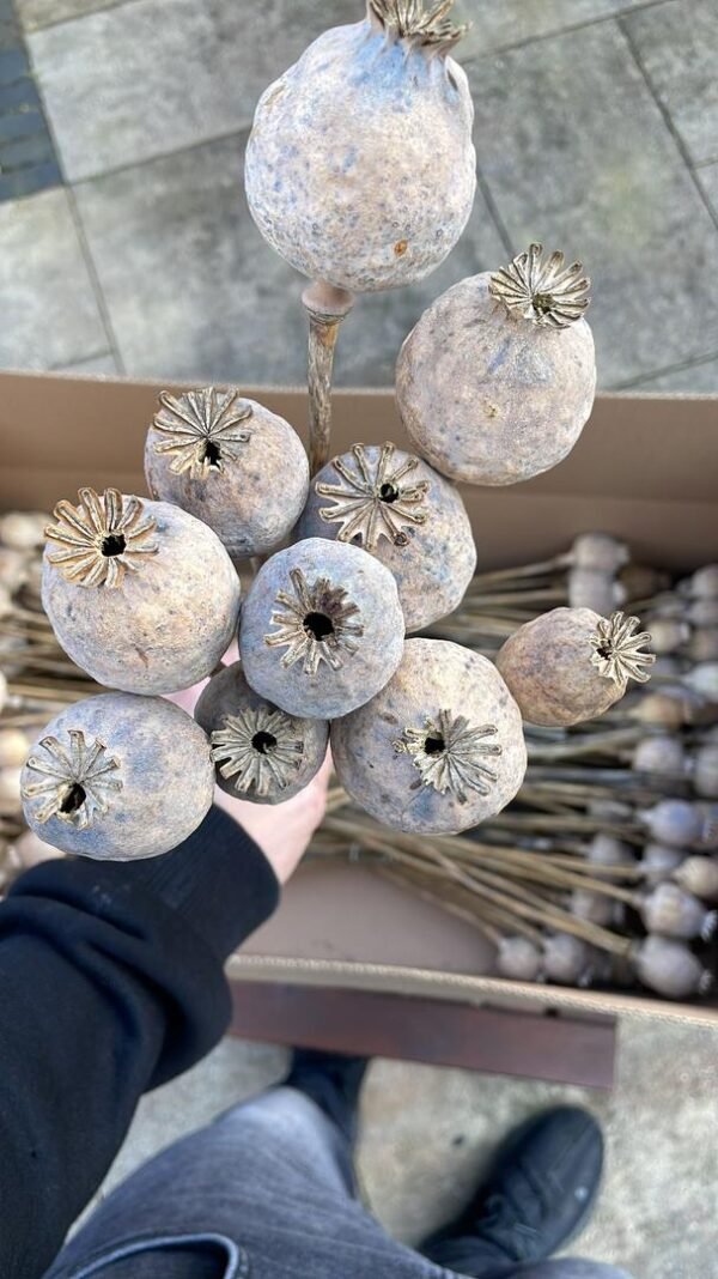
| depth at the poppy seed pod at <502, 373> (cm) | 30.7 |
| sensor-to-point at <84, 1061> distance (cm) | 38.9 |
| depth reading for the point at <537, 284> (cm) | 30.2 |
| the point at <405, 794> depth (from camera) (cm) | 30.4 |
